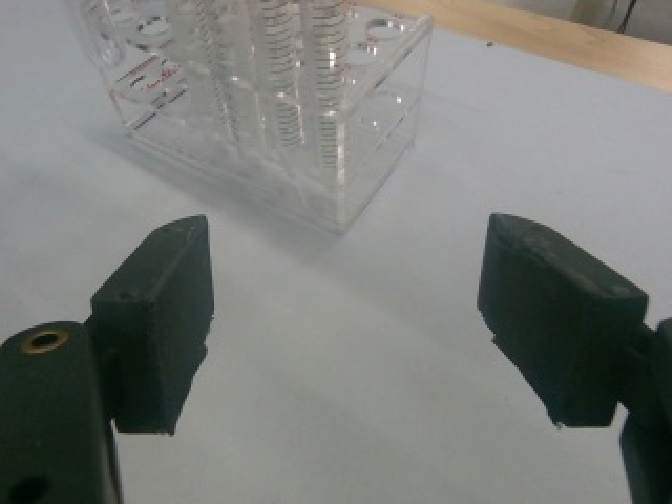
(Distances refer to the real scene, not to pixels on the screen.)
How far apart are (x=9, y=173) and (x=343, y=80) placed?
20.7 cm

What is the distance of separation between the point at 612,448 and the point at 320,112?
0.165 m

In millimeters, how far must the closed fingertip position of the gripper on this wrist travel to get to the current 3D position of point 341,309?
91

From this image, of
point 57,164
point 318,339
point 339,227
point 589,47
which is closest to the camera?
point 318,339

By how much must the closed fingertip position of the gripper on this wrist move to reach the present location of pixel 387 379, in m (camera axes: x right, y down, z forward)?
(0.017, 0.044, 0.070)

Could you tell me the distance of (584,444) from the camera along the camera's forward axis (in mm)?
169

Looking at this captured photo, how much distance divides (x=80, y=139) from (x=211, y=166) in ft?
0.289

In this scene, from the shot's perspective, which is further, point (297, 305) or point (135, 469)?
point (297, 305)

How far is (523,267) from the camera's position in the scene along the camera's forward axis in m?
0.086

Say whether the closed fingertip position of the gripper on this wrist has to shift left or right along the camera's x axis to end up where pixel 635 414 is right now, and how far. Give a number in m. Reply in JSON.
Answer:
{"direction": "right", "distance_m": 0.041}

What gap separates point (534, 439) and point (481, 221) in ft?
0.341

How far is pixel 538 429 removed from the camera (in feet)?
0.566

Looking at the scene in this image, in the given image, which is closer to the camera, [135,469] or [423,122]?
[135,469]

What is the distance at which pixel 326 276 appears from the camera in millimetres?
212

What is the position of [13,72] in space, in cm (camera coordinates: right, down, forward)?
(-23.0, -12.8, 31.3)

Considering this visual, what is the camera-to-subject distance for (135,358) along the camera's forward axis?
0.232 ft

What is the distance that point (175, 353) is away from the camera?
0.078 m

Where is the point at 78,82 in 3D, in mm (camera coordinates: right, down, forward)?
(-178, -117, 305)

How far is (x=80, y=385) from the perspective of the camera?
0.193 feet

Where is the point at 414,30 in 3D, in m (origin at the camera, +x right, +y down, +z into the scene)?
(0.035, -0.099, 0.204)

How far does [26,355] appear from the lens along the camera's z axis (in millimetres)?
64

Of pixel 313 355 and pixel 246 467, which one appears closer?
pixel 246 467

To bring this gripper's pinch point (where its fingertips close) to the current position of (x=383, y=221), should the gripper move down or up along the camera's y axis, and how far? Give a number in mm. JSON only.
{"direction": "up", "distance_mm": 22}

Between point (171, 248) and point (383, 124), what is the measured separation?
0.160 meters

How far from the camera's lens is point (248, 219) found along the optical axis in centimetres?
23.2

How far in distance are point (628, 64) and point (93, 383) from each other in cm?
41.4

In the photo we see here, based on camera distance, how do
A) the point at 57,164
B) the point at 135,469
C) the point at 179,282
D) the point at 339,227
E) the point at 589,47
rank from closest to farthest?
1. the point at 179,282
2. the point at 135,469
3. the point at 339,227
4. the point at 57,164
5. the point at 589,47
